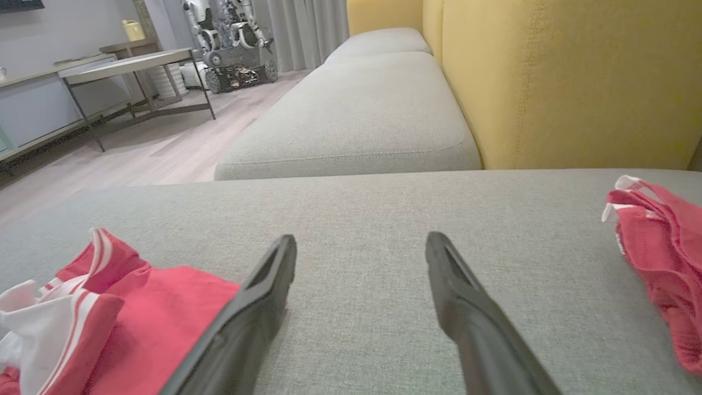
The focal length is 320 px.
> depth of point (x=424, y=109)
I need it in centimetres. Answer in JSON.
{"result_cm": 73.8}
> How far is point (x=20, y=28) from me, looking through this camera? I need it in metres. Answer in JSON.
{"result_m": 2.149}
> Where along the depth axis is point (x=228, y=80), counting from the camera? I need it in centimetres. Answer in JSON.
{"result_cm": 321.0}
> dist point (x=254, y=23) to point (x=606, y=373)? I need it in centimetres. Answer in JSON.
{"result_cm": 369.6}
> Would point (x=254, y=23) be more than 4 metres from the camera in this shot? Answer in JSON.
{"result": false}
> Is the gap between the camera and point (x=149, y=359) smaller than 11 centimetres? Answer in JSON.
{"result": false}
